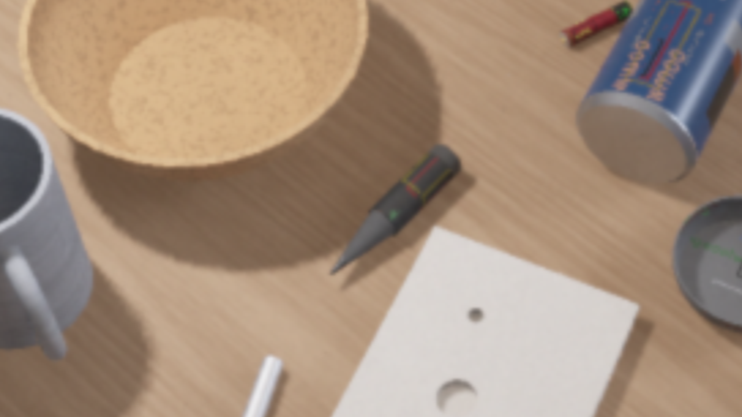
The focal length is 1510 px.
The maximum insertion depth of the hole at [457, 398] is 0.7 cm.
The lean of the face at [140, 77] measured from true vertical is 90 deg.
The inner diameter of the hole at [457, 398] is 2.0 cm.
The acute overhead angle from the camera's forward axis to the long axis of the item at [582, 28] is 63 deg.
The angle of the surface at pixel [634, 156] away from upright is 0 deg.
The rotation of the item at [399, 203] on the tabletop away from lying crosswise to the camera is 49 deg.
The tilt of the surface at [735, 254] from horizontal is 0 deg.
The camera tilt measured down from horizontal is 57 deg.
